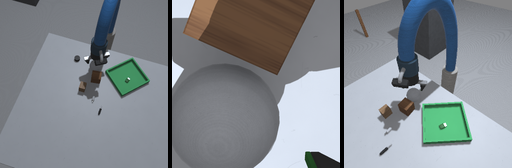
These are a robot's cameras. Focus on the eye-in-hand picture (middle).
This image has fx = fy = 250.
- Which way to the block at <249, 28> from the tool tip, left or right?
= right
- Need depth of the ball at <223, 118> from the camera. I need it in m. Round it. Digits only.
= 0.12
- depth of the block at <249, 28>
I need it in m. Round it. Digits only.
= 0.12
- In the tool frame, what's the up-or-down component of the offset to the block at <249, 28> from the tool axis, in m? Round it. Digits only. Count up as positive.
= 0.06
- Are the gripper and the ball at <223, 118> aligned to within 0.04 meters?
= Yes.
